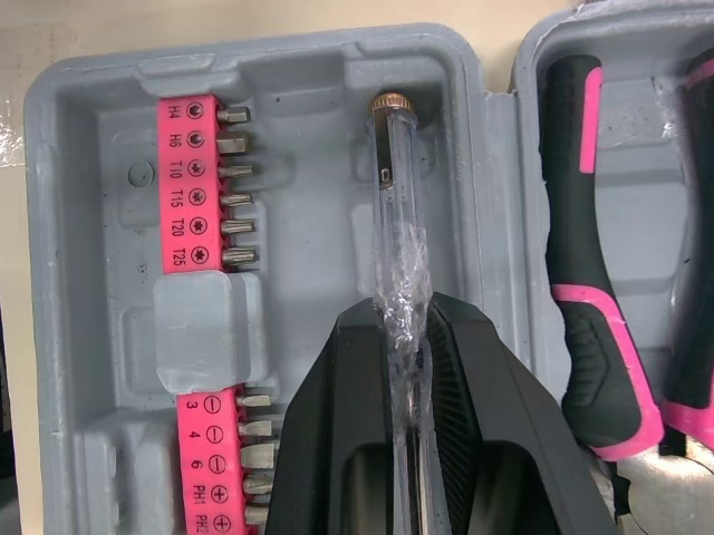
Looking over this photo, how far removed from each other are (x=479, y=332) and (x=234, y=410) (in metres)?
0.072

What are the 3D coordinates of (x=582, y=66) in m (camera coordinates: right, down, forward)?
(0.057, -0.051, 0.110)

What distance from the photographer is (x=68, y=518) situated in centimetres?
11.4

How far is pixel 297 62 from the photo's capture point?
0.116 meters

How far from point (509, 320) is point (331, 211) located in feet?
0.184

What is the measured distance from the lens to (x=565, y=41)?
111mm

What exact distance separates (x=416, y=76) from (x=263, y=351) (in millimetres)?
82

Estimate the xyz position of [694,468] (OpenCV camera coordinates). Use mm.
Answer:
(82, 49, 106)

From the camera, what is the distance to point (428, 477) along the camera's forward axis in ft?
0.307

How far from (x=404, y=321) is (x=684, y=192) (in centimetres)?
8.8

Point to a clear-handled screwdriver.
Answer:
[393,223]

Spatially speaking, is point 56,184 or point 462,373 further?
point 56,184

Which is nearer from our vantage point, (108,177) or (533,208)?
(533,208)

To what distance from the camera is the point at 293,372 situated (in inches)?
4.86

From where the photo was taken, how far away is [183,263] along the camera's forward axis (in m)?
0.116

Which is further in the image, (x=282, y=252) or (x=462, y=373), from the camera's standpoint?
(x=282, y=252)

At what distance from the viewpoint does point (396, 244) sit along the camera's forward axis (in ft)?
0.330

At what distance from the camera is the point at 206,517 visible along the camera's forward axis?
115 millimetres
